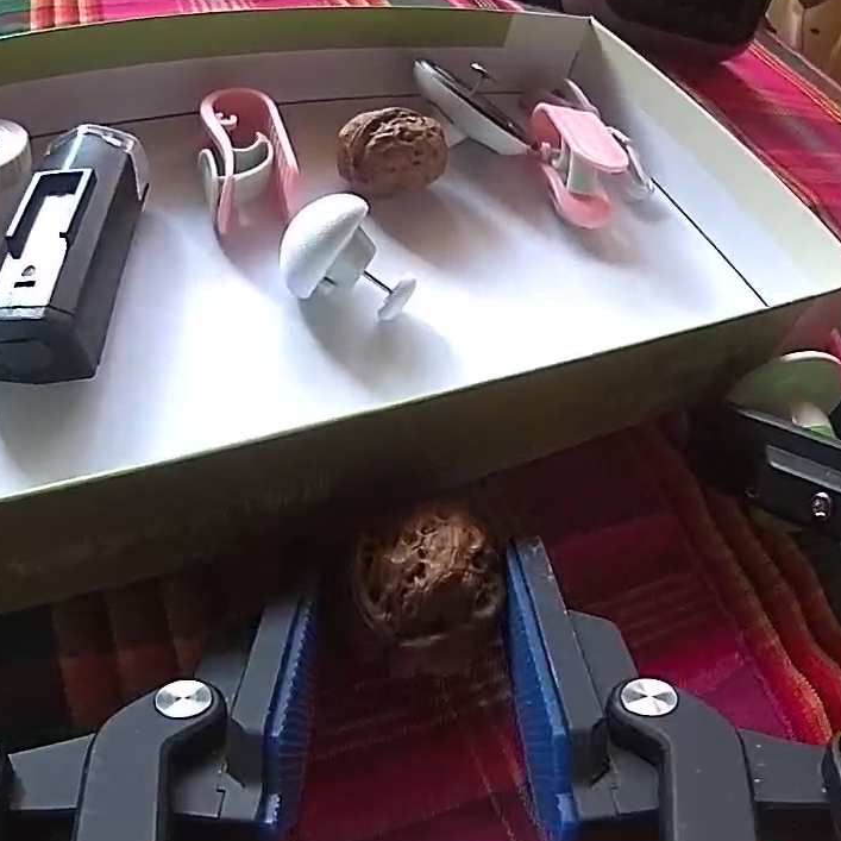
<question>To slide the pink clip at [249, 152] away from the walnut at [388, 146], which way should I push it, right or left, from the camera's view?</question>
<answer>Left.</answer>
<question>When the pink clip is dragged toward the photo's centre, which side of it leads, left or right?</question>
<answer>Right.</answer>
